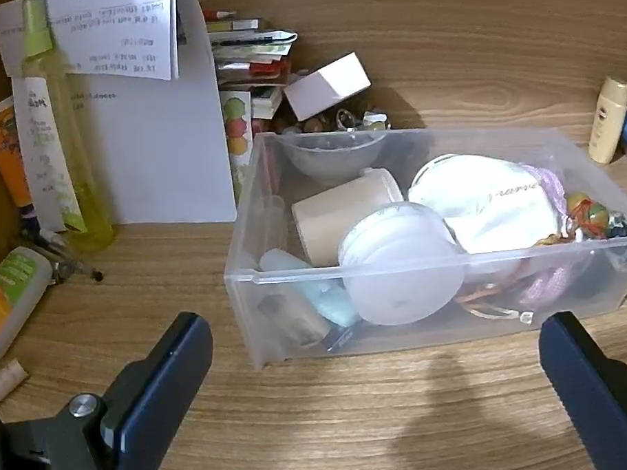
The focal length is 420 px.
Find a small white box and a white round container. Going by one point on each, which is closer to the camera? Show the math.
Small white box: at (329, 85), depth ≈ 35.7 cm
White round container: at (401, 268), depth ≈ 20.0 cm
Compare the depths: 20.0 < 35.7
Closer to the camera: white round container
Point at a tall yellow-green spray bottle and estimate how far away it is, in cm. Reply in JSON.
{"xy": [54, 126], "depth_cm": 24.7}
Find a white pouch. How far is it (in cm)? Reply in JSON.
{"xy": [497, 202], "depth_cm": 22.5}
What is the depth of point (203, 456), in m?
0.177
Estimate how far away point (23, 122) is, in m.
0.273
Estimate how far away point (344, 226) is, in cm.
24.8
